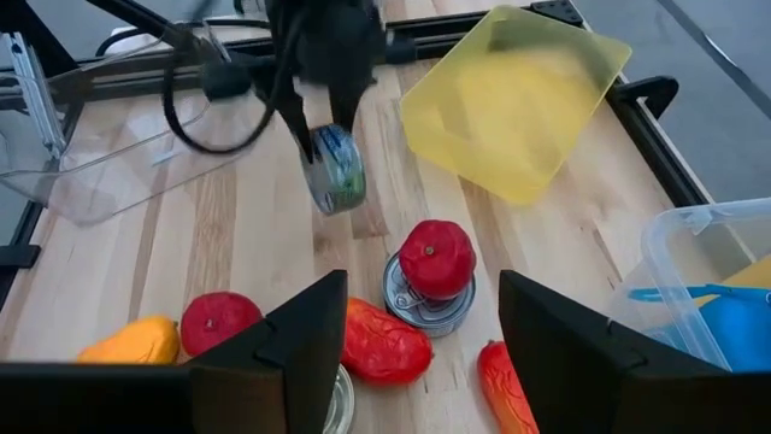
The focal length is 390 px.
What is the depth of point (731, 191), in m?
1.472
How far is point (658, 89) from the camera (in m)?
0.498
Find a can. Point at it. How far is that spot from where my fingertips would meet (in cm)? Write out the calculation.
Where the fingertips would meet: at (425, 287), depth ≈ 10.9 cm
Can: at (435, 315), depth ≈ 35.1 cm
Ahead = object depth − fingertip depth = 35.1 − 10.9 = 24.2 cm
Right of the fingertips ≈ 3.3 cm
Down from the fingertips ≈ 6.6 cm
Distance = √(ahead² + right² + down²) = √(24.2² + 3.3² + 6.6²) = 25.3 cm
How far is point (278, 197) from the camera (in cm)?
46.1
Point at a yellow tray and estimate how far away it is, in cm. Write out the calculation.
Pixel: (499, 107)
Edges: (448, 53), (577, 134)
Span in the image = √((577 − 448)² + (134 − 53)²) = 152 px
Actual span ≈ 19.4 cm
Distance from the camera = focal length × actual span ÷ span in the image = 390 × 19.4 ÷ 152 = 49.8 cm
